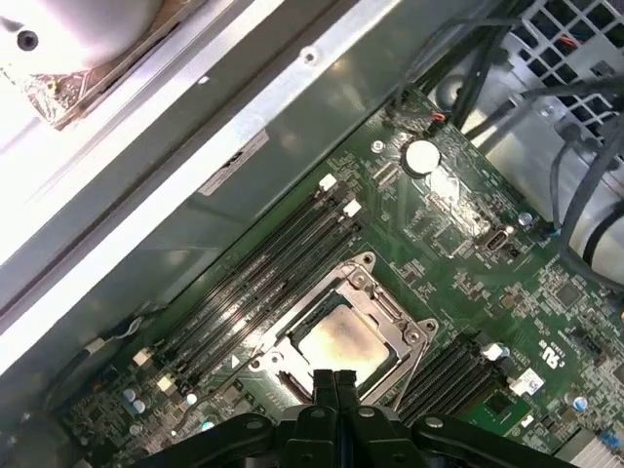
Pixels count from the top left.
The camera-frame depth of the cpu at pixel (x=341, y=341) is 22.8 centimetres.
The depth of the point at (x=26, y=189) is 26.7 centimetres.
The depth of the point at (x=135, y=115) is 26.7 centimetres.
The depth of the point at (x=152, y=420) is 23.6 centimetres.
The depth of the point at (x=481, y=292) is 23.5 centimetres.
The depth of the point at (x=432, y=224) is 23.7 centimetres.
